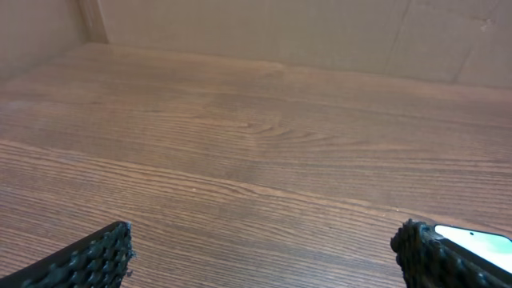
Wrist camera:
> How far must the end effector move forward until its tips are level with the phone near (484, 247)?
Approximately 11 centimeters.
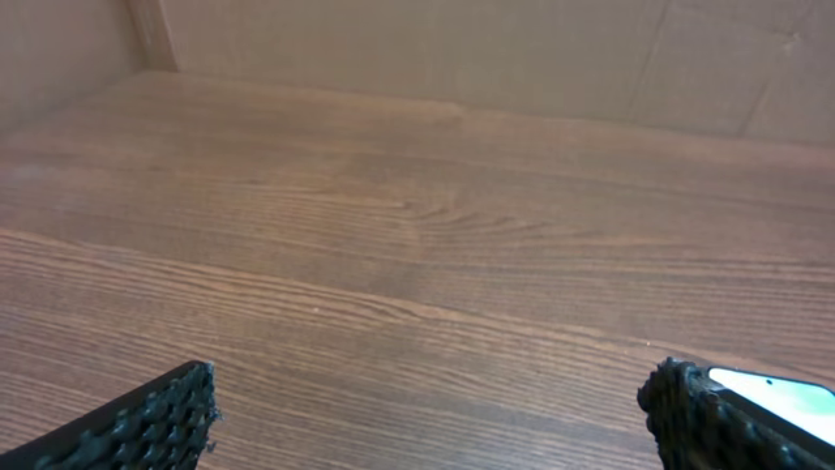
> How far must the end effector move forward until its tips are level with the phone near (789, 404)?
Approximately 11 centimeters.
